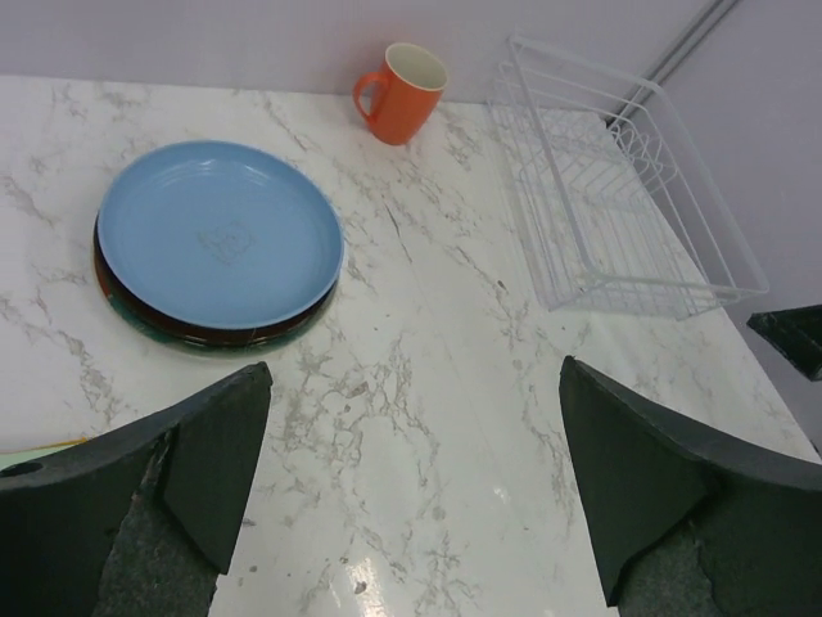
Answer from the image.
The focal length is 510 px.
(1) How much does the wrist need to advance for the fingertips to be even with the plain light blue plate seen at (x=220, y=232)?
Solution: Around 26.9cm to go.
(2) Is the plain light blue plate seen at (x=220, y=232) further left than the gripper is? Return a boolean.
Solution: true
